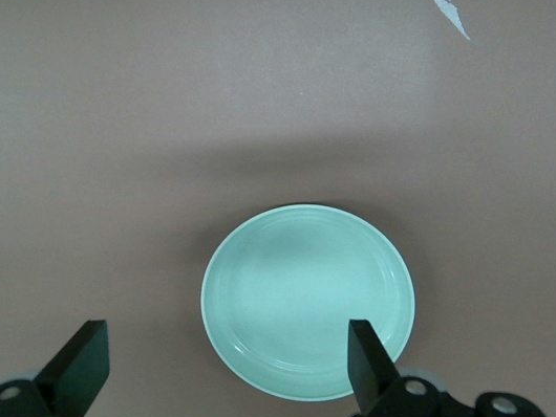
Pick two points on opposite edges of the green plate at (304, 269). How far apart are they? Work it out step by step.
Physical size ≈ 19.7 cm
Edge pixels: (225, 362), (387, 239)
Size in pixels = √((387 - 225)² + (362 - 239)²) = 203 px
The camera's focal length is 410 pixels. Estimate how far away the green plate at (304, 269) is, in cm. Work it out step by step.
Depth = focal length × physical size / size in pixels = 410 × 19.7 / 203 = 39.8 cm
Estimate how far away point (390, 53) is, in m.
0.356
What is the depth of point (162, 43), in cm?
37.4
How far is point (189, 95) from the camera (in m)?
0.380
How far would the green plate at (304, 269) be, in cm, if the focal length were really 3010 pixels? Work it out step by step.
Depth = focal length × physical size / size in pixels = 3010 × 19.7 / 203 = 292.1 cm
